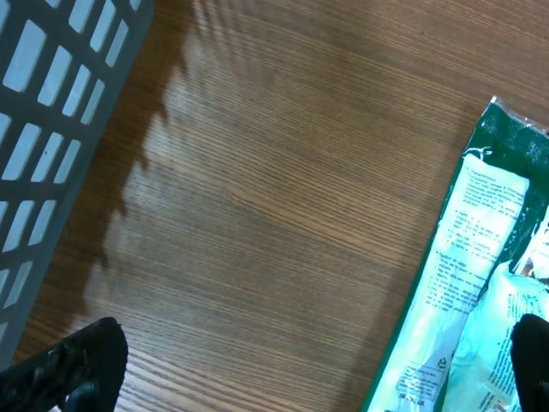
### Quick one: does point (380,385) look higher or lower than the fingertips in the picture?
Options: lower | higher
lower

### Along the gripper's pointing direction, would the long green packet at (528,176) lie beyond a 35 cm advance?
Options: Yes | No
No

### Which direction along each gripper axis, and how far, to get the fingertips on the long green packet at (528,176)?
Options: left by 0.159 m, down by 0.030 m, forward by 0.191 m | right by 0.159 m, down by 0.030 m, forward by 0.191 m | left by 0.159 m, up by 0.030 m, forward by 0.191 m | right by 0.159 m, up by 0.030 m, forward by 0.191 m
right by 0.159 m, down by 0.030 m, forward by 0.191 m

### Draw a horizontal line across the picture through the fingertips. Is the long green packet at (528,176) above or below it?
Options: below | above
above

